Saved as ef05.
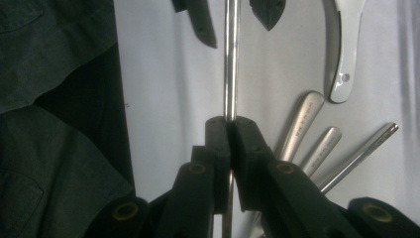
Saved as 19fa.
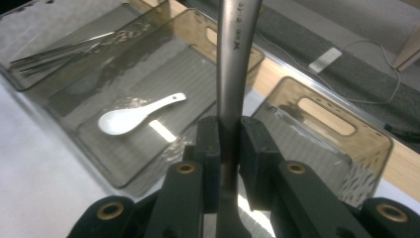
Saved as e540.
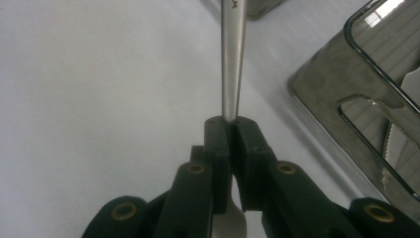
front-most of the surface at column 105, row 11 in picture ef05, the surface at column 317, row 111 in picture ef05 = The surface at column 317, row 111 in picture ef05.
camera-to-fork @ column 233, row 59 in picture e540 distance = 85 millimetres.
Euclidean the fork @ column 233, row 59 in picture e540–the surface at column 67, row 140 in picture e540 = 146 millimetres.
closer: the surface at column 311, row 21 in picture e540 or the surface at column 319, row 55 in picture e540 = The surface at column 319, row 55 in picture e540.
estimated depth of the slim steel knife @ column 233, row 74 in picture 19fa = 86 millimetres.
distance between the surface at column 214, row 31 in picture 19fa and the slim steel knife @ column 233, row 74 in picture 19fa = 296 millimetres.
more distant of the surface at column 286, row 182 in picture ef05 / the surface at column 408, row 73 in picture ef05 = The surface at column 408, row 73 in picture ef05.
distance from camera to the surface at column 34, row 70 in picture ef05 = 187 millimetres.
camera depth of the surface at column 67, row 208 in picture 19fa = 273 millimetres.
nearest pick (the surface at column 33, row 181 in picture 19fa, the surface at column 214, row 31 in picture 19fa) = The surface at column 33, row 181 in picture 19fa.
